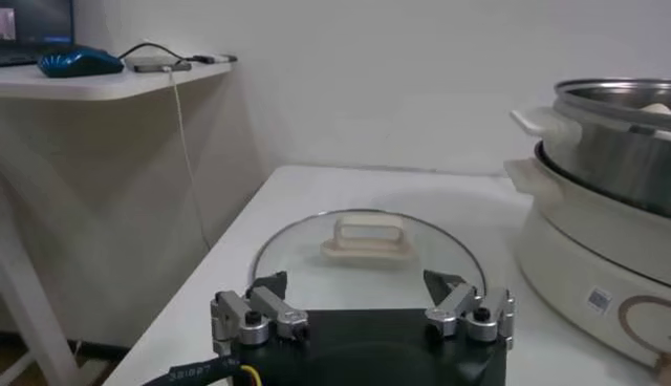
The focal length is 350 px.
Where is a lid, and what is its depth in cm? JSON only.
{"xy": [354, 255], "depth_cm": 41.0}
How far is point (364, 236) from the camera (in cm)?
41.4
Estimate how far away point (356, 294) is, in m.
0.388
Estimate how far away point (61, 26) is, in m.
0.671
